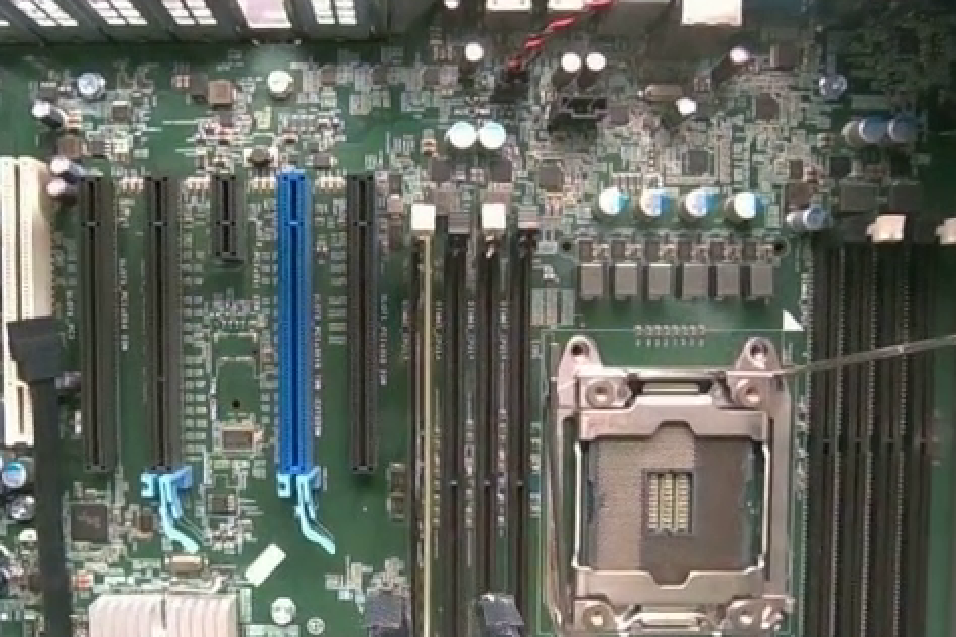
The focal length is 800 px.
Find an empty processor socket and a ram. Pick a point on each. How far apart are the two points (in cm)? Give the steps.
Empty processor socket: pixel (674, 488), depth ≈ 24.8 cm
Ram: pixel (424, 464), depth ≈ 24.2 cm
Gap in the image plane ≈ 7.9 cm
Depth gap = 24.8 − 24.2 = 0.6 cm
Total distance = √(gap in the image plane² + depth gap²) = √(7.9² + 0.6²) = 7.9 cm
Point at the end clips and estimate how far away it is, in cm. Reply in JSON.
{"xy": [424, 218], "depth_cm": 22.7}
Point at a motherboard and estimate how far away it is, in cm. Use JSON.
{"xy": [239, 365], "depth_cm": 24.9}
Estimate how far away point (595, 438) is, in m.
0.245
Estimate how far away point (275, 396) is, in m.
0.249
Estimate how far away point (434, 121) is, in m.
0.245
